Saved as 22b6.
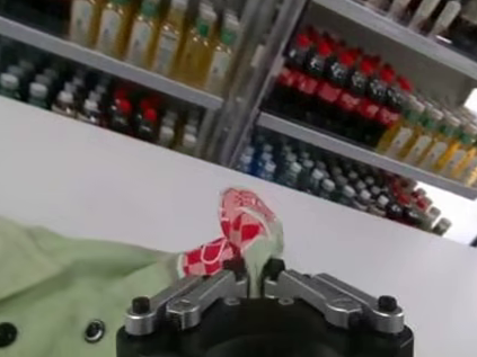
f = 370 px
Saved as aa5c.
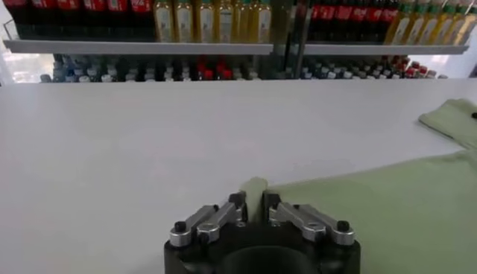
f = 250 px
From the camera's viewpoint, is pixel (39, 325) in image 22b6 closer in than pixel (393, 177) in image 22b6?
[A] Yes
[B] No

A

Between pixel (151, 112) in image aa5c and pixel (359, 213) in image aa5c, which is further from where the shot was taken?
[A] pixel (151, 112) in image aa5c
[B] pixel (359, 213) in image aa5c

A

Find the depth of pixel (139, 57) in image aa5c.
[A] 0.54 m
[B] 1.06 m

B

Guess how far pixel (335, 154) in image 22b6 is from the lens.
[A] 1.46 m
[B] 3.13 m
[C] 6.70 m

A

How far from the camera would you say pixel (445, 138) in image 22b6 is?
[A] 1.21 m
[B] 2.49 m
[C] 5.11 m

A

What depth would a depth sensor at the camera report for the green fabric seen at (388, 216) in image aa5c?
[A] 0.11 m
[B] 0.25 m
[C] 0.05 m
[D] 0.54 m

B

